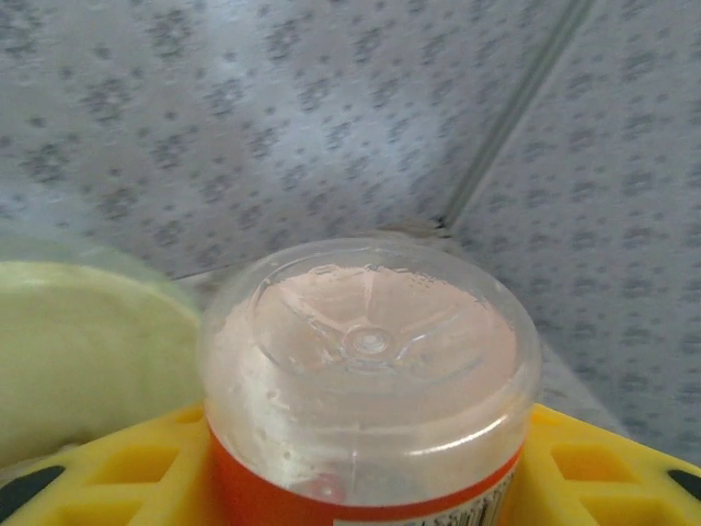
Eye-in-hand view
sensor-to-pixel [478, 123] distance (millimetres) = 786
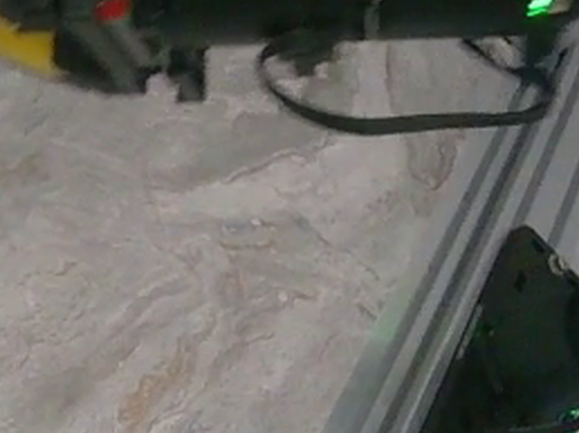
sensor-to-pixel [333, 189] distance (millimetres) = 507
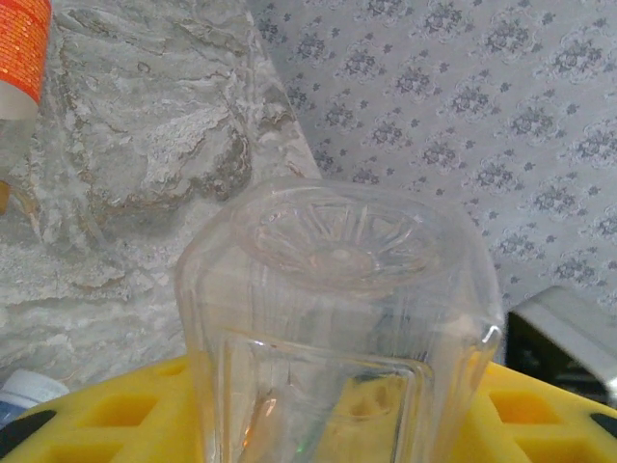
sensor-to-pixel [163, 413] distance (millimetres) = 63
